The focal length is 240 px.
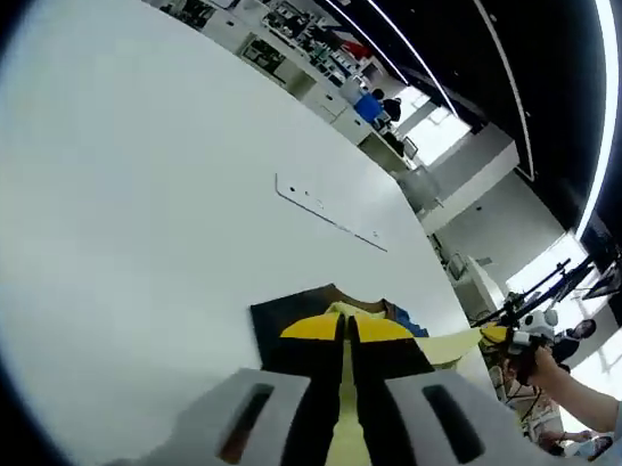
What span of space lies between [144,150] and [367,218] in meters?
0.475

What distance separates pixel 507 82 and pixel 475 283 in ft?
9.154

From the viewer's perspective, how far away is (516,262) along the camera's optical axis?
3.370m

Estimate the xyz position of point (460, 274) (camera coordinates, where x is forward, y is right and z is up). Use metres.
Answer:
(2.581, 1.862, -0.561)

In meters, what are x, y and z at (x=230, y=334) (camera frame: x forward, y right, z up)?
(0.181, -0.069, -0.085)

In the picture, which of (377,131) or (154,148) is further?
(377,131)

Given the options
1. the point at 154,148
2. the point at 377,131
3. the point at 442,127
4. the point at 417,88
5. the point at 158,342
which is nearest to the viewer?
the point at 158,342

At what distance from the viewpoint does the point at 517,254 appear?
3383 millimetres

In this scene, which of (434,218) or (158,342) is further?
(434,218)

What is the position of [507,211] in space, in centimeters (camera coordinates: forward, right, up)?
(373.6, 403.3, 36.4)

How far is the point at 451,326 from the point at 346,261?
1.316 feet

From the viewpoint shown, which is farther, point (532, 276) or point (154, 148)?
point (532, 276)

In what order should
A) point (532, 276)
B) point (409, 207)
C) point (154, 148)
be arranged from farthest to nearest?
point (532, 276), point (409, 207), point (154, 148)

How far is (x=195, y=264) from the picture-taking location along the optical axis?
0.646ft

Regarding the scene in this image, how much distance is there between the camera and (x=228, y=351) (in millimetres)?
169

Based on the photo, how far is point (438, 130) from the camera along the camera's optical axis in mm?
4883

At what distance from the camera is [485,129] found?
11.095ft

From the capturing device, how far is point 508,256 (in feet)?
11.567

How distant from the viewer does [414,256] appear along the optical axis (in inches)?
24.70

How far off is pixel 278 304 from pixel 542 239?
5264 millimetres

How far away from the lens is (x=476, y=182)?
351.1 cm

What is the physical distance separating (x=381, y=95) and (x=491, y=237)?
3602 millimetres

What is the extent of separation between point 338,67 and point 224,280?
599.8cm
